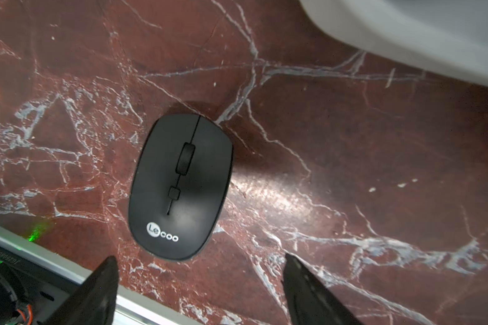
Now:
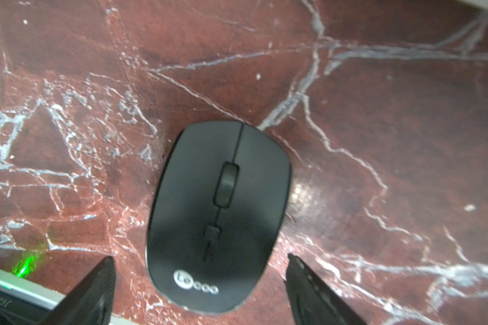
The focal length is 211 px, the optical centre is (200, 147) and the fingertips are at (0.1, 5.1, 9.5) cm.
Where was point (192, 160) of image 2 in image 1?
[163, 140]
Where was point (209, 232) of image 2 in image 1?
[172, 193]
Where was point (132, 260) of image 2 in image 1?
[120, 227]
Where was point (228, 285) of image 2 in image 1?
[186, 235]
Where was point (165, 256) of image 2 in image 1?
[141, 212]
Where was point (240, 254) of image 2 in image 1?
[194, 211]
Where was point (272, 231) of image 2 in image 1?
[219, 195]
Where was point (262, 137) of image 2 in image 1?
[214, 127]
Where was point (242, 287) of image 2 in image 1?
[197, 238]
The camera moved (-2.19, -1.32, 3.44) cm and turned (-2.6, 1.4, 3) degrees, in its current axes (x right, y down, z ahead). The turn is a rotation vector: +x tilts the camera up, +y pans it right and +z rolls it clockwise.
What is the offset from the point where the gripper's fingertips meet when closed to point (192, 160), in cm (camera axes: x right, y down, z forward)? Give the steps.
In image 1: (163, 140)
Lens distortion: small
Corrected for the turn = (163, 140) rotated by (2.6, -1.4, -3) degrees = (157, 132)
Disparity in x = 157 − 192 = -35 px
Pixels from centre = 157 − 200 = -43 px
Depth = (focal length × move right − pixels from centre × move ahead) / disparity = (211 × (-2.19) − (-43) × 3.44) / (-35) = (-462.09 − (-147.92)) / (-35) = -314.17 / (-35) = 9.0 cm
Right of the camera = (x − centre x) × depth / focal length = (192 − 200) × 9.0 / 211 = -0.3 cm
Down from the camera = (y − centre y) × depth / focal length = (160 − 147) × 9.0 / 211 = 0.6 cm
From the fingertips = (right, down, depth) − fingertips = (-0.3, 0.6, 9.0) − (0.1, 5.1, 9.5) = (-0.4, -4.5, -0.5) cm
Between the fingers? no
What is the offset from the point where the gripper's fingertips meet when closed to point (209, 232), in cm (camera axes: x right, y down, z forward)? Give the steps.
In image 1: (172, 193)
Lens distortion: small
Corrected for the turn = (172, 193) rotated by (2.6, -1.4, -3) degrees = (169, 185)
Disparity in y = 185 − 232 = -47 px
Pixels from centre = 185 − 147 = 38 px
Depth = (focal length × move down − pixels from centre × move ahead) / disparity = (211 × (-1.32) − 38 × 3.44) / (-47) = (-278.52 − 130.72) / (-47) = -409.24 / (-47) = 8.7 cm
Right of the camera ≈ 0.4 cm
Down from the camera ≈ 3.3 cm
From the fingertips = (right, down, depth) − fingertips = (0.4, 3.3, 8.7) − (0.1, 5.1, 9.5) = (0.3, -1.8, -0.8) cm
Between the fingers? no
